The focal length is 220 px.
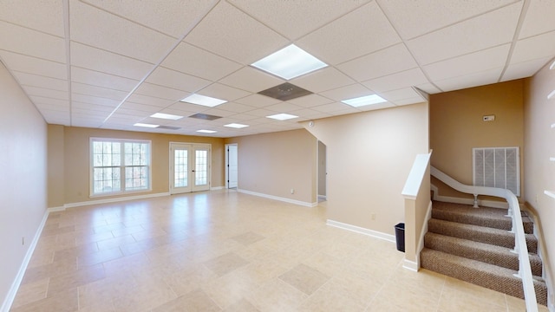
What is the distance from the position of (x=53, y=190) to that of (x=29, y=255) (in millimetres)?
3730

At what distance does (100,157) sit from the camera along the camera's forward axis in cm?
704

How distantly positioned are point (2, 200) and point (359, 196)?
16.2 feet

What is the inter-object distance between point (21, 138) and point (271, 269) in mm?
3826

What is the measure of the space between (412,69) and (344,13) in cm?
137

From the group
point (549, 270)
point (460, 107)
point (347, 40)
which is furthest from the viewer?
point (460, 107)

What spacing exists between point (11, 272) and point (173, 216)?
3130 mm

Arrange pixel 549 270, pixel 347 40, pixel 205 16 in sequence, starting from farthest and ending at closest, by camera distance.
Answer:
pixel 549 270, pixel 347 40, pixel 205 16

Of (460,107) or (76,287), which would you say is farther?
(460,107)

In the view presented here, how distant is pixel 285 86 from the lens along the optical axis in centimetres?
280

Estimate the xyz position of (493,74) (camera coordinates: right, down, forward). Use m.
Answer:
(2.45, -0.93, 2.45)

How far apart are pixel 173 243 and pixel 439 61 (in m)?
4.53

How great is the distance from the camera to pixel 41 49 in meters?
1.82

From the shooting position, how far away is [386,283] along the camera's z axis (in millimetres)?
2633

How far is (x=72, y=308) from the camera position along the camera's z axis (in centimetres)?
217

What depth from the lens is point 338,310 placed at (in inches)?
85.7

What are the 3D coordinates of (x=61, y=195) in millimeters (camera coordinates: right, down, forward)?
(-6065, 1106, 6066)

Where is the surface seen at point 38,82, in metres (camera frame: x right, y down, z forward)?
(-2.91, -0.89, 2.64)

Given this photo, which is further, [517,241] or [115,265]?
[115,265]

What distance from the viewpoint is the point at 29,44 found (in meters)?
1.74

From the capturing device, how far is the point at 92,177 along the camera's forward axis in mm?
6805

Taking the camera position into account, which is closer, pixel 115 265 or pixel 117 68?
pixel 117 68

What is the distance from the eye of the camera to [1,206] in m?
2.13
